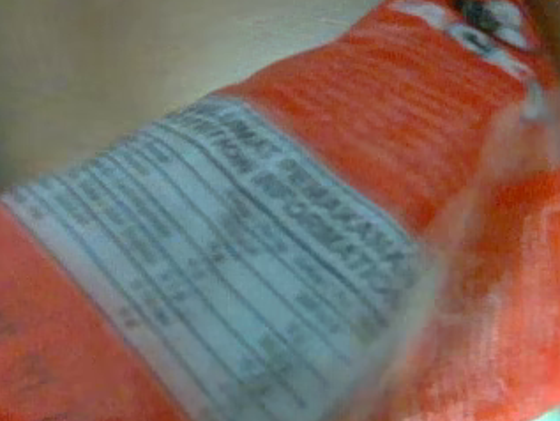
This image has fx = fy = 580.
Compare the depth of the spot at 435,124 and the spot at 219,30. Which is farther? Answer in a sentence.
In this photo, of the spot at 435,124 and the spot at 219,30, the more distant one is the spot at 219,30.
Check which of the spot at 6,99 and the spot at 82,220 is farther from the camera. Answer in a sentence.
From the camera's viewpoint, the farther of the spot at 6,99 and the spot at 82,220 is the spot at 6,99.
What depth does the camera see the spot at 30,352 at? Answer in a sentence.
By my estimate, the spot at 30,352 is 7.2 centimeters from the camera.
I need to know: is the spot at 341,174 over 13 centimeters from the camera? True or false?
false
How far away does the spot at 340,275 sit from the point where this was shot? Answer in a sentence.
Seen from the camera, the spot at 340,275 lies at a depth of 8.0 centimeters.
